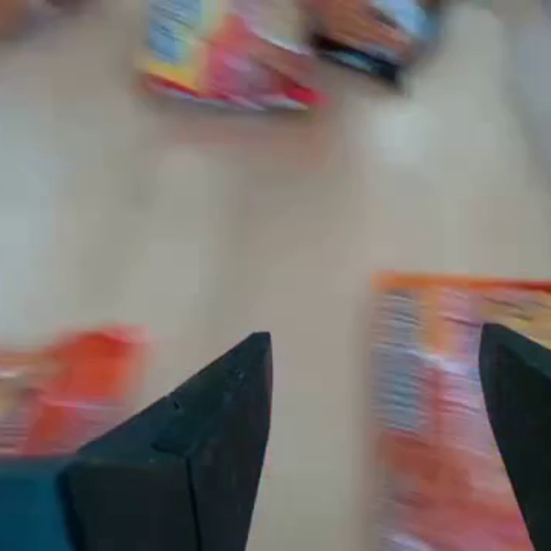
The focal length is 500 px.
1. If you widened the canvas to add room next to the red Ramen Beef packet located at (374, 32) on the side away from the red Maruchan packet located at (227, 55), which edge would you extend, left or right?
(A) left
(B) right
B
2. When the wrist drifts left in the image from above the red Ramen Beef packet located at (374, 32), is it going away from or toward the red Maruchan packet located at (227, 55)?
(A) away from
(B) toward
B
